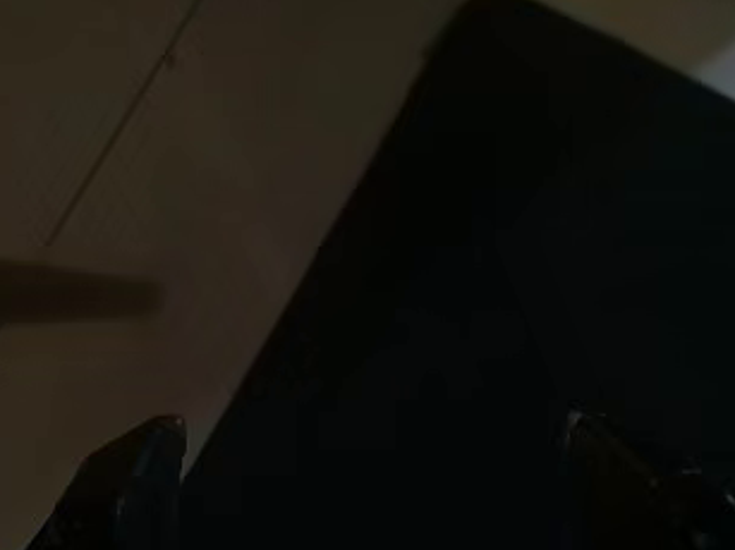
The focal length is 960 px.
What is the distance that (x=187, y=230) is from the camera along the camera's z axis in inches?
29.58

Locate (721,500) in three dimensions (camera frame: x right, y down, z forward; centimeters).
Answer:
(3.2, 2.1, 8.7)

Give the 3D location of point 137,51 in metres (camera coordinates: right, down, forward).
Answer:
(-0.190, -0.183, 0.798)

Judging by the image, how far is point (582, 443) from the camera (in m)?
0.108

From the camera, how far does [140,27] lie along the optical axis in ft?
2.634

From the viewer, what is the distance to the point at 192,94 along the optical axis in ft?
2.565

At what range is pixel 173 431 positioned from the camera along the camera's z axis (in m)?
0.110

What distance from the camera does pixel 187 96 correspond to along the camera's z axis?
782 mm

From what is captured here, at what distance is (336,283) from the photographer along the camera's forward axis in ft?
2.371

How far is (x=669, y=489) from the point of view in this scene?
0.088 metres

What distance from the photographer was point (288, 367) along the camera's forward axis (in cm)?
71.1

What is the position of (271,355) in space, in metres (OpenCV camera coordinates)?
(-0.072, 0.061, 0.715)
